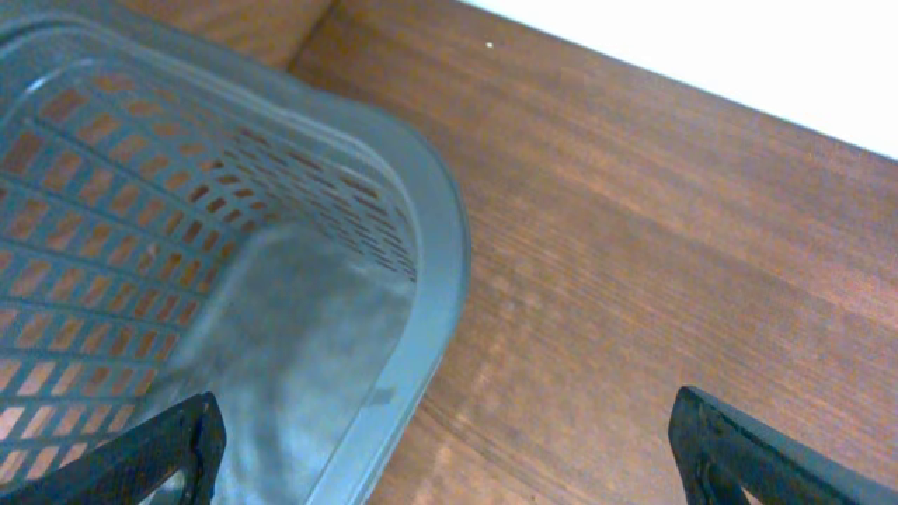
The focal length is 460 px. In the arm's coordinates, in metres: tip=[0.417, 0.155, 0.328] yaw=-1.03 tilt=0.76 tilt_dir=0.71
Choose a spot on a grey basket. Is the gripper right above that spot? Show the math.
Grey basket: at (173, 149)
Where the gripper would land: (506, 394)
Gap right in the image: about -0.229 m
Gap up in the image: about 0.168 m
Image right, in the arm's axes = (cos(yaw), sin(yaw)) = (cos(-1.03), sin(-1.03)) = (0.515, -0.857)
Image up, in the arm's axes = (-sin(yaw), cos(yaw)) = (0.857, 0.515)
Move = gap right * image right + gap up * image up = -0.229 * (0.515, -0.857) + 0.168 * (0.857, 0.515) = (0.026, 0.283) m
New position = tip + move = (0.417, 0.155) + (0.026, 0.283) = (0.443, 0.438) m
Length of the move = sqrt(0.026^2 + 0.283^2) = 0.284 m
Lined up (within 0.02 m)? 0.284 >= 0.02, so no
